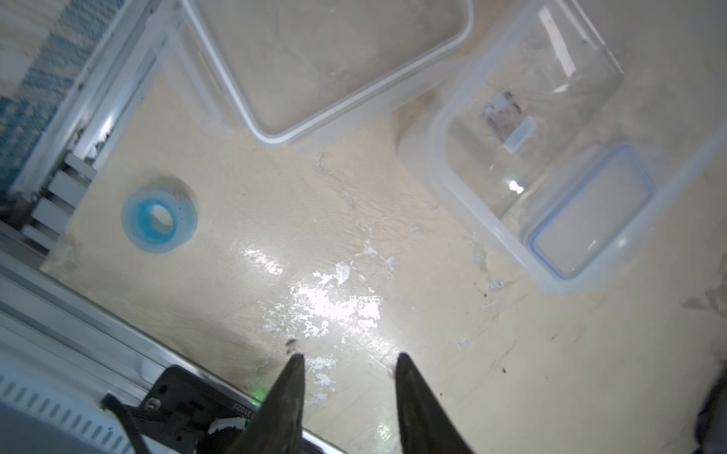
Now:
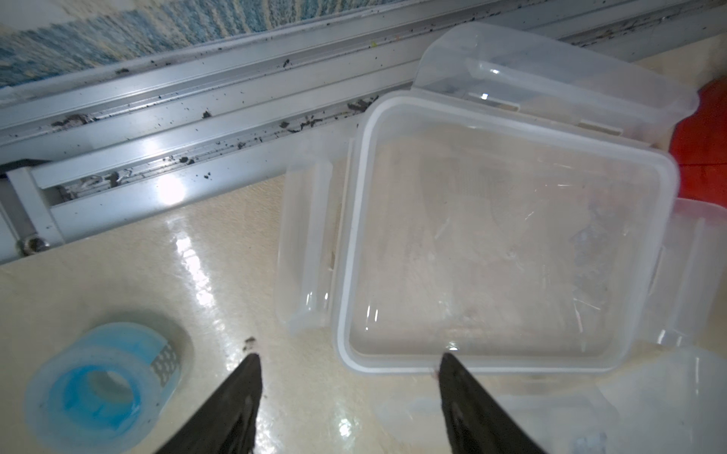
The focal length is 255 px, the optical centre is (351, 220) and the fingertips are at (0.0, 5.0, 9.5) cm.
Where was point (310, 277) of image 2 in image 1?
[210, 105]
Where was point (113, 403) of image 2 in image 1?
[166, 228]
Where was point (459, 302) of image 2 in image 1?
[320, 65]
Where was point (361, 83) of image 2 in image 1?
out of view
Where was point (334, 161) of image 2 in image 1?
[177, 27]
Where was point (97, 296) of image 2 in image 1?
[130, 184]
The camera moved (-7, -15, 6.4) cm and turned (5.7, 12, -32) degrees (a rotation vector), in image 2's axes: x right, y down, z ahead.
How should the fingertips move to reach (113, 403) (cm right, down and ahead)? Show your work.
Same point in image 1: (166, 228)
Lens distortion: small
With the camera's turn undone = (166, 228) rotated by (-5.7, -12, 32) degrees = (98, 122)
Parallax in y = 122 − 403 = -281 px
Pixels from centre = 122 − 220 = -98 px
Depth = (focal length × move down − pixels from centre × move ahead) ÷ parallax = (255 × (-15) − (-98) × 6.4) ÷ (-281) = (-3825 − (-627.2)) ÷ (-281) = -3197.8 ÷ (-281) = 11.4 cm
Right of the camera ≈ -10.7 cm
Down from the camera ≈ 7.8 cm
From the fingertips = (right, down, depth) − fingertips = (-10.7, 7.8, 11.4) − (0.0, 5.0, 9.5) = (-10.7, 2.8, 1.9) cm
Would the fingertips close on that exact spot? no
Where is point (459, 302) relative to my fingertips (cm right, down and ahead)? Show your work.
Same point in image 1: (320, 65)
Lens distortion: small
With the camera's turn undone = (320, 65) rotated by (-5.7, -12, 32) degrees = (348, 88)
Parallax in y = 88 − 302 = -214 px
Pixels from centre = 88 − 220 = -132 px
Depth = (focal length × move down − pixels from centre × move ahead) ÷ parallax = (255 × (-15) − (-132) × 6.4) ÷ (-214) = (-3825 − (-844.8)) ÷ (-214) = -2980.2 ÷ (-214) = 13.9 cm
Right of the camera ≈ 5.9 cm
Down from the camera ≈ 4.2 cm
From the fingertips = (right, down, depth) − fingertips = (5.9, 4.2, 13.9) − (0.0, 5.0, 9.5) = (5.9, -0.8, 4.4) cm
Would the fingertips close on that exact spot? no
